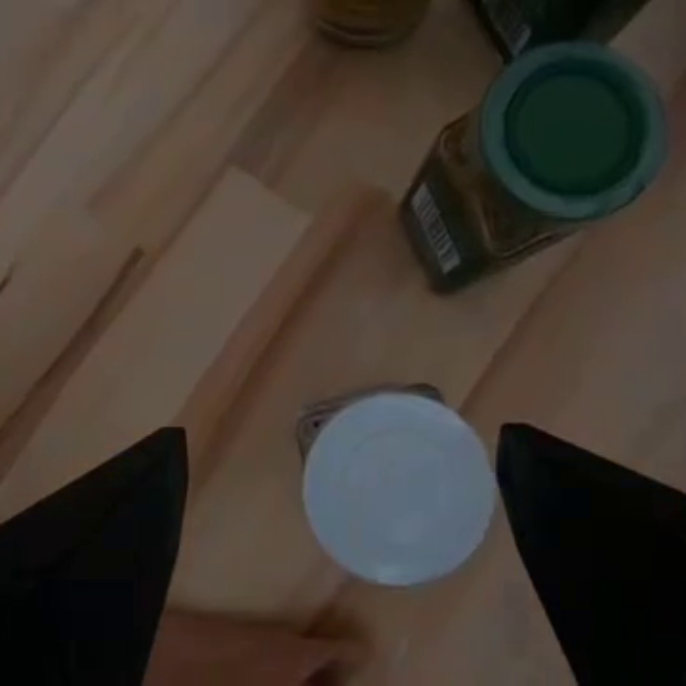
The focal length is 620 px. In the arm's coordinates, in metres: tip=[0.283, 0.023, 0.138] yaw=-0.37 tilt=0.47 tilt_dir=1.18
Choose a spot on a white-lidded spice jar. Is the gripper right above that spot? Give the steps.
White-lidded spice jar: at (397, 484)
Spot straight below the gripper: (333, 448)
Offset right in the image ~ 0.014 m
Offset up in the image ~ -0.009 m
Image right, in the arm's axes = (cos(yaw), sin(yaw)) = (cos(-0.37), sin(-0.37)) = (0.932, -0.362)
Image up, in the arm's axes = (-sin(yaw), cos(yaw)) = (0.362, 0.932)
Move = offset right * image right + offset up * image up = 0.014 * (0.932, -0.362) + (-0.009) * (0.362, 0.932) = (0.010, -0.013) m
New position = tip + move = (0.283, 0.023) + (0.010, -0.013) = (0.293, 0.010) m
Length of the move = sqrt(0.010**2 + (-0.013)**2) = 0.016 m
Lined up (within 0.02 m)? 0.016 < 0.02, so yes
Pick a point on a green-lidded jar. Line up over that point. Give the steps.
Green-lidded jar: at (568, 124)
Spot straight below the gripper: (333, 448)
Offset right in the image ~ 0.058 m
Offset up in the image ~ 0.078 m
Image right, in the arm's axes = (cos(yaw), sin(yaw)) = (cos(-0.37), sin(-0.37)) = (0.932, -0.362)
Image up, in the arm's axes = (-sin(yaw), cos(yaw)) = (0.362, 0.932)
Move = offset right * image right + offset up * image up = 0.058 * (0.932, -0.362) + 0.078 * (0.362, 0.932) = (0.082, 0.052) m
New position = tip + move = (0.283, 0.023) + (0.082, 0.052) = (0.365, 0.075) m
Length of the move = sqrt(0.082**2 + 0.052**2) = 0.097 m
Lined up to begin with (within 0.02 m)? 0.097 >= 0.02, so no
